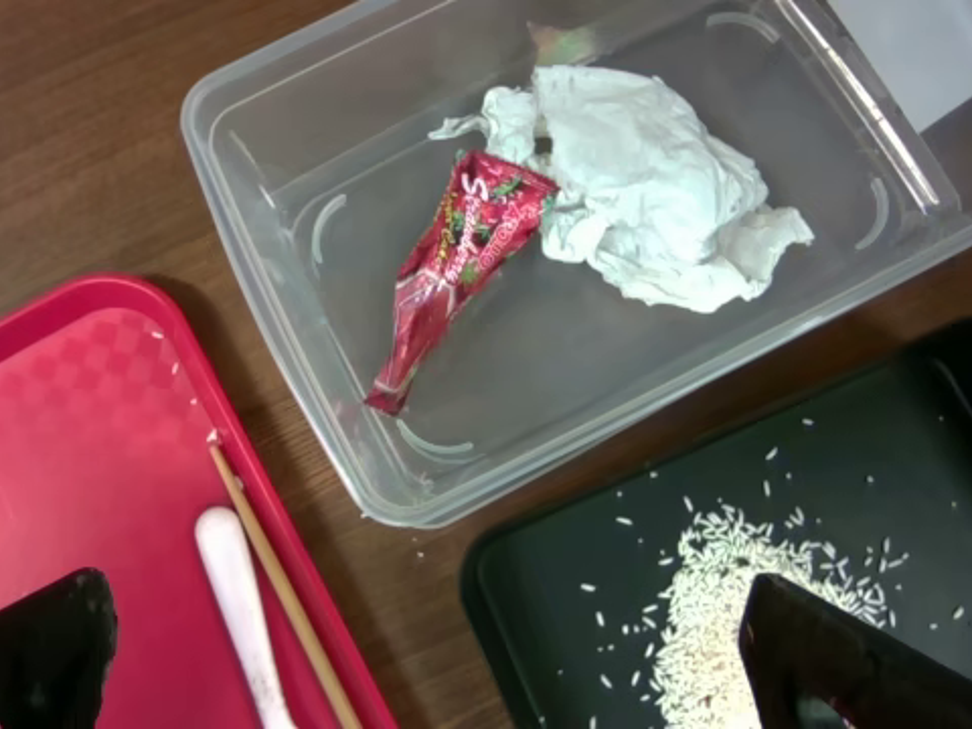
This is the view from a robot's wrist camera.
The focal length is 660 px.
In the photo, does the white tissue located at (661, 215) appear to the left of the hand?
No
Does the red snack wrapper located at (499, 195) lie closer than 0.11 m to the tips of the claw?
No
Which way should the end effector shift to line up with the black tray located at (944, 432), left or right?
Right
